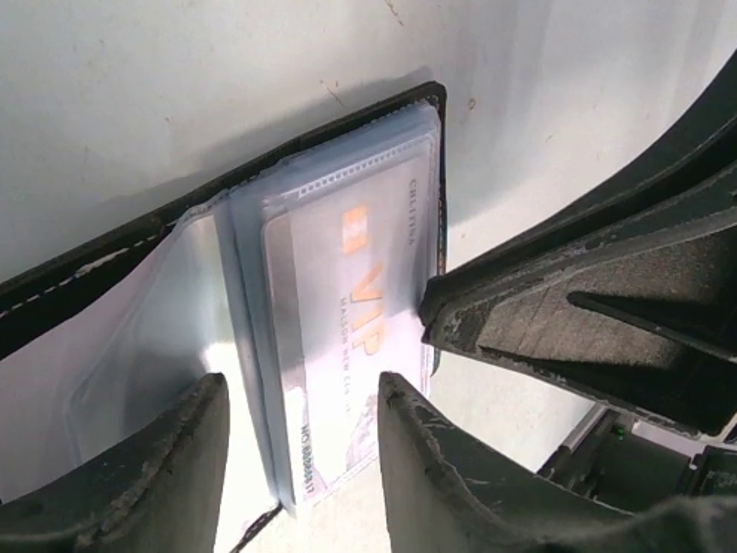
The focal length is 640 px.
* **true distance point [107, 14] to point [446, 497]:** 9.2 cm
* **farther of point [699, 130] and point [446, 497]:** point [699, 130]
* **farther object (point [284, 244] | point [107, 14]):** point [284, 244]
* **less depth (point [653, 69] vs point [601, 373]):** point [601, 373]
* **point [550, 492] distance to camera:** 8.0 cm
